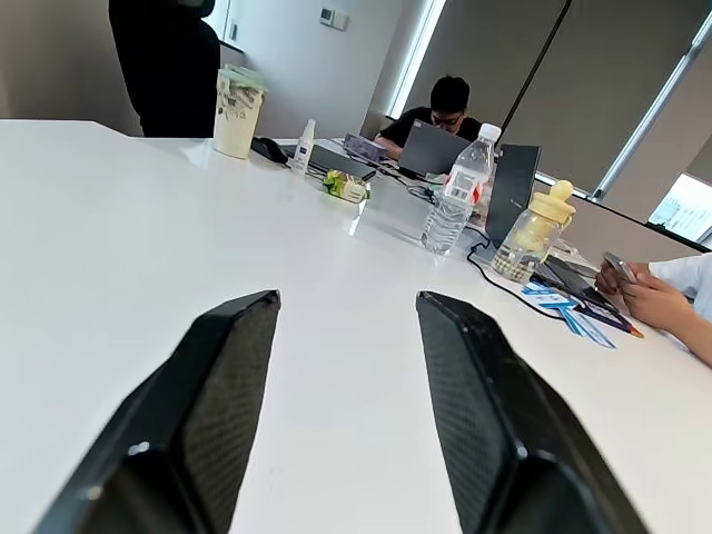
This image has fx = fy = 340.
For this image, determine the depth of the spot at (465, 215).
approximately 600 mm
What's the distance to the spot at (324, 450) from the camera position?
approximately 196 mm
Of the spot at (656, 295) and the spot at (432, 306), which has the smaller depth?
the spot at (432, 306)
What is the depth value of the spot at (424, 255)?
approximately 566 mm
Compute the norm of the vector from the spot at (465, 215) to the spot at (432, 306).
approximately 556 mm
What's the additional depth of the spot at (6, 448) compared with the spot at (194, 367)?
approximately 82 mm
